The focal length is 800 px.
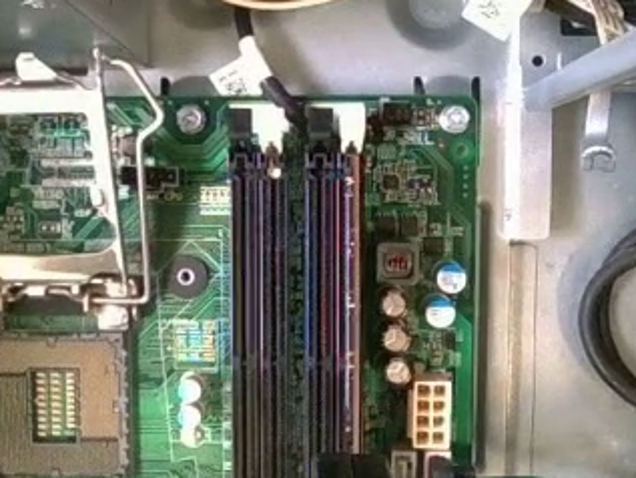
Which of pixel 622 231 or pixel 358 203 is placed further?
pixel 622 231

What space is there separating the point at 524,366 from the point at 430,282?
0.044m

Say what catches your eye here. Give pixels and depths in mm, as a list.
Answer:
- processor socket [57, 404]: 221 mm

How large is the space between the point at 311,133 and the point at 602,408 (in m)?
0.122

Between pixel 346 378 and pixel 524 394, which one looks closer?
pixel 346 378

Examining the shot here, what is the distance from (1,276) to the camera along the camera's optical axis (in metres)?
0.214

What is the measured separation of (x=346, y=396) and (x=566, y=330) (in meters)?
0.072

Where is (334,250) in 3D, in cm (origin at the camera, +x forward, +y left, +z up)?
(21.5, -0.4, -0.3)

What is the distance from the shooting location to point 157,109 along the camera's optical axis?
198mm

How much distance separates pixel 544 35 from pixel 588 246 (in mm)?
62

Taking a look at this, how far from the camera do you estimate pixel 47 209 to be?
219mm

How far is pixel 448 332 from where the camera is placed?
221mm

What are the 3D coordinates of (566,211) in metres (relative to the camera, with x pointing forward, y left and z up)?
(0.235, -0.073, 0.008)

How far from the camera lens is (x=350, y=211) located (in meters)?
0.211

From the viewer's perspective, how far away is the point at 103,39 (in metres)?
0.183

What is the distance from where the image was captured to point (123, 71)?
208mm

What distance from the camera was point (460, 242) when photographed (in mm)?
221
